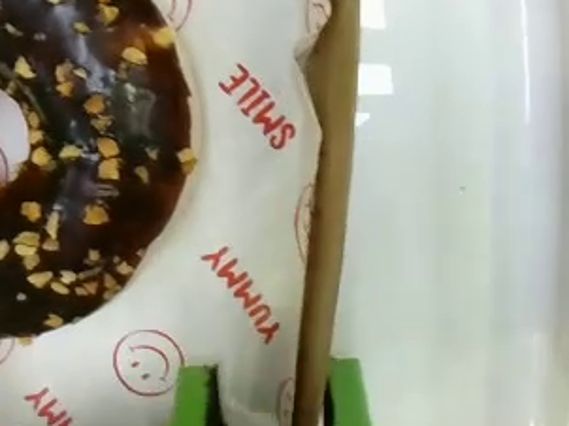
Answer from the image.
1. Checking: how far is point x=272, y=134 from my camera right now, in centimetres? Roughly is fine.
15 cm
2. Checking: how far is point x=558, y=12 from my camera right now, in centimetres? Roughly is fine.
14 cm
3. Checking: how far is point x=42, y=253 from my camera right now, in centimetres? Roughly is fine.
12 cm
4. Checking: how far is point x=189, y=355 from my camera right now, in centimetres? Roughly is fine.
16 cm
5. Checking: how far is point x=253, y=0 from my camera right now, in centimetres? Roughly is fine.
14 cm
